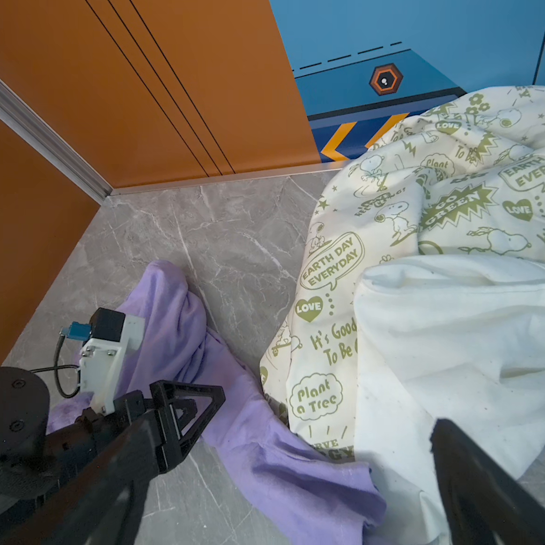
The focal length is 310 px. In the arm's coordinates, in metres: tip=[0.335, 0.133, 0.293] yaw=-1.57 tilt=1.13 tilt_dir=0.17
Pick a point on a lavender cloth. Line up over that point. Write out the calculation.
Lavender cloth: pixel (319, 499)
Going straight down, the gripper lands at: (379, 476)
Gap right in the picture ≈ -0.045 m
Gap up in the picture ≈ -0.013 m
Picture right, in the arm's axes = (cos(yaw), sin(yaw)) = (cos(-1.57), sin(-1.57)) = (0.001, -1.000)
Picture up, in the arm's axes = (-sin(yaw), cos(yaw)) = (1.000, 0.001)
Move = gap right * picture right + gap up * picture up = -0.045 * (0.001, -1.000) + (-0.013) * (1.000, 0.001) = (-0.013, 0.045) m
Target = tip + move = (0.335, 0.133) + (-0.013, 0.045) = (0.322, 0.178) m
Length of the move = sqrt((-0.013)^2 + 0.045^2) = 0.047 m
Lined up already (within 0.02 m)? 0.047 >= 0.02, so no
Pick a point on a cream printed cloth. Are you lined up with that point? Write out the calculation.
Cream printed cloth: pixel (503, 174)
Going straight down, the gripper lands at: (379, 476)
Gap right in the picture ≈ 0.163 m
Gap up in the picture ≈ 0.223 m
Picture right, in the arm's axes = (cos(yaw), sin(yaw)) = (cos(-1.57), sin(-1.57)) = (0.001, -1.000)
Picture up, in the arm's axes = (-sin(yaw), cos(yaw)) = (1.000, 0.001)
Move = gap right * picture right + gap up * picture up = 0.163 * (0.001, -1.000) + 0.223 * (1.000, 0.001) = (0.223, -0.163) m
Target = tip + move = (0.335, 0.133) + (0.223, -0.163) = (0.558, -0.030) m
Length of the move = sqrt(0.223^2 + (-0.163)^2) = 0.276 m
Lined up (within 0.02 m)? 0.276 >= 0.02, so no
